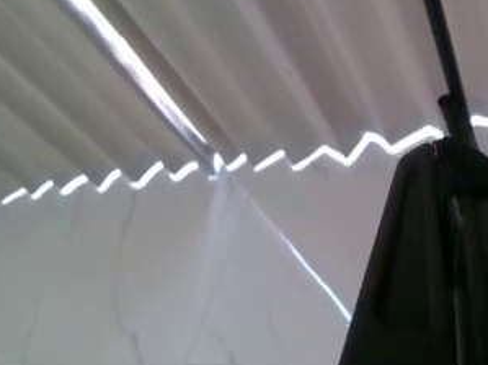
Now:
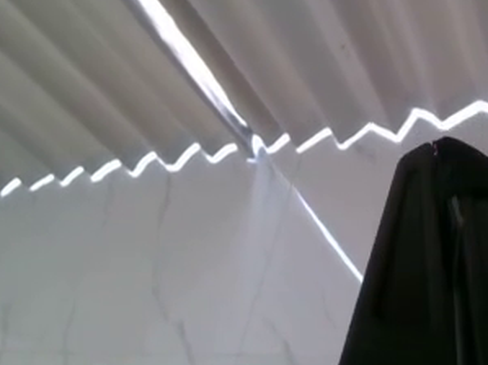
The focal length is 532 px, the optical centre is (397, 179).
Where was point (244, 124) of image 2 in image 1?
[204, 142]
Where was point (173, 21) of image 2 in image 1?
[127, 45]
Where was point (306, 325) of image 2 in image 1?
[251, 337]
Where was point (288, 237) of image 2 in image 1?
[240, 252]
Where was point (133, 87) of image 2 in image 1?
[95, 107]
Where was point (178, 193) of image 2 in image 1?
[141, 209]
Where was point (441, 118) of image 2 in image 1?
[390, 142]
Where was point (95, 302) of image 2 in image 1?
[56, 314]
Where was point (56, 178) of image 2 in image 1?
[27, 192]
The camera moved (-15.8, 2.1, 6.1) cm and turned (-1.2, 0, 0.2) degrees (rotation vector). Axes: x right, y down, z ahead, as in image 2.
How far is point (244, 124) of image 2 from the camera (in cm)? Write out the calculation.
In image 1: (204, 142)
Lens distortion: small
Without the rotation = (204, 142) rotated by (1.2, 0, -0.2) degrees = (204, 131)
Parallax in x = 204 − 244 = -40 px
Pixels from centre = 204 − 397 = -193 px
Depth = (focal length × move right − pixels from centre × move ahead) ÷ parallax = (532 × (-15.8) − (-193) × 6.1) ÷ (-40) = (-8405.6 − (-1177.3)) ÷ (-40) = -7228.3 ÷ (-40) = 180.7 cm
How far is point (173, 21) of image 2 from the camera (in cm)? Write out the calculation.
In image 1: (127, 45)
Lens distortion: too large to triangulate
Estimated depth ≈ 144.9 cm
